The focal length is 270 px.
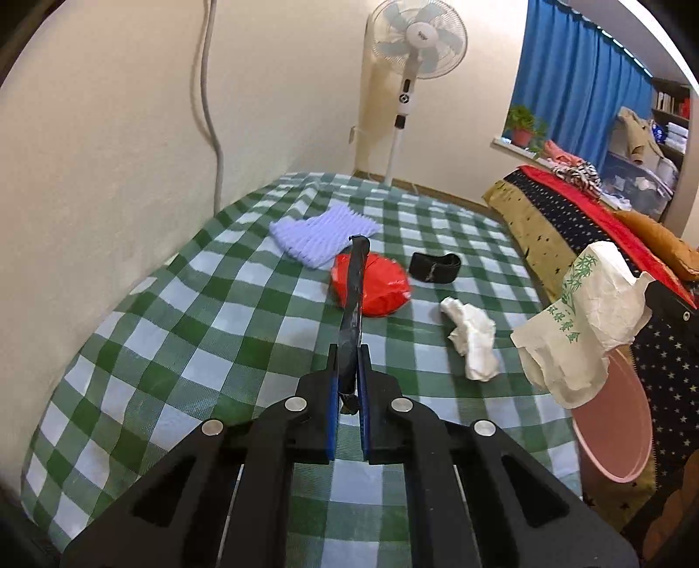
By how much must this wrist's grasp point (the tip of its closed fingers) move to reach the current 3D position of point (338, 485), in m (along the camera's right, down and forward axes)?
(-0.007, 0.092, 0.006)

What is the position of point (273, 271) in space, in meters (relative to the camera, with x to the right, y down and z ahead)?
(-0.080, -0.014, 0.276)

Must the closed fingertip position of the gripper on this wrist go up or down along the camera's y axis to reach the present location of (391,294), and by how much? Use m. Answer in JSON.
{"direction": "up", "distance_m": 0.026}

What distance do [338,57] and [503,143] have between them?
1.104 meters

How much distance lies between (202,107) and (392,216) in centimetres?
34.0

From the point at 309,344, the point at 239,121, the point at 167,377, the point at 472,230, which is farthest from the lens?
the point at 472,230

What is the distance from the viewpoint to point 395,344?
235 millimetres

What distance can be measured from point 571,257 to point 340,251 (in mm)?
578

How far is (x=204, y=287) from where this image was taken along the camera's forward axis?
0.778ft

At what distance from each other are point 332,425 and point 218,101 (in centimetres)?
36.9

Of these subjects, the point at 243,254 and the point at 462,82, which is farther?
the point at 462,82

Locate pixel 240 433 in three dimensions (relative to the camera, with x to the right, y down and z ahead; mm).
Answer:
(-31, 43, 65)

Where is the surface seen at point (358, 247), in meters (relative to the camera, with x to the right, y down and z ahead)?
(0.005, -0.018, 0.131)

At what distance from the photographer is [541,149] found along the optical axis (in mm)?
1414

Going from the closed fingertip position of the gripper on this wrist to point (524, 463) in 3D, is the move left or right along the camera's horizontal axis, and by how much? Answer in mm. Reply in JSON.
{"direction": "right", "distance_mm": 44}

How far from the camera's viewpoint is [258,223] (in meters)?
0.342

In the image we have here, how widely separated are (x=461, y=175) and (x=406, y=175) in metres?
0.330

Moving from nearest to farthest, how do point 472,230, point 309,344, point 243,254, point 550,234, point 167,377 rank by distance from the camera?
1. point 167,377
2. point 309,344
3. point 243,254
4. point 472,230
5. point 550,234

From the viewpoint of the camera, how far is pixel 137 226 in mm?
207

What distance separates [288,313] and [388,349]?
95 millimetres

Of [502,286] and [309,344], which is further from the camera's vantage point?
[502,286]

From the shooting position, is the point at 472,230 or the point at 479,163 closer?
the point at 472,230

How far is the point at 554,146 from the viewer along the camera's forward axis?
1374 mm

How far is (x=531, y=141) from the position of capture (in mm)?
1358

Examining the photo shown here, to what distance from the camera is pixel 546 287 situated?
0.574 m

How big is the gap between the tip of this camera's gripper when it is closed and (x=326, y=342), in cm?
9.6

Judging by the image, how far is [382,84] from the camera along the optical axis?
1153 millimetres
